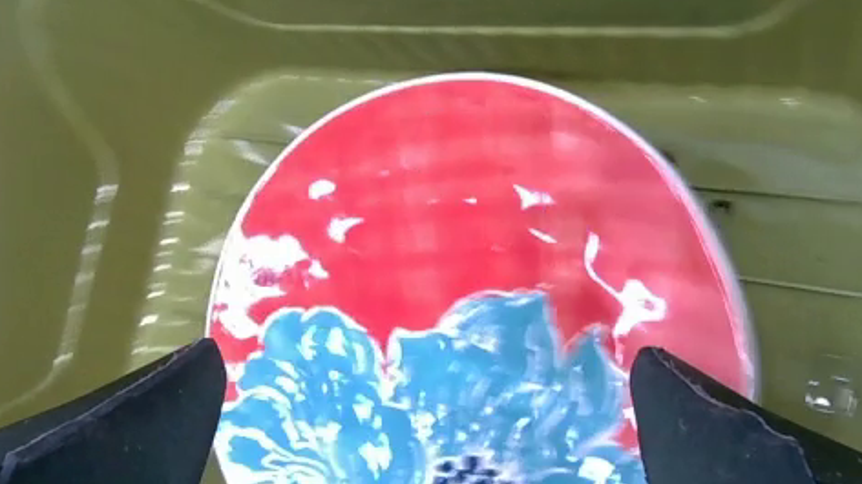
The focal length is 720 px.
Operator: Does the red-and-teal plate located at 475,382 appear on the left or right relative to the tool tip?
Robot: Right.
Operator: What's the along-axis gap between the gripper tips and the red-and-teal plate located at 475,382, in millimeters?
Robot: Roughly 31 mm.
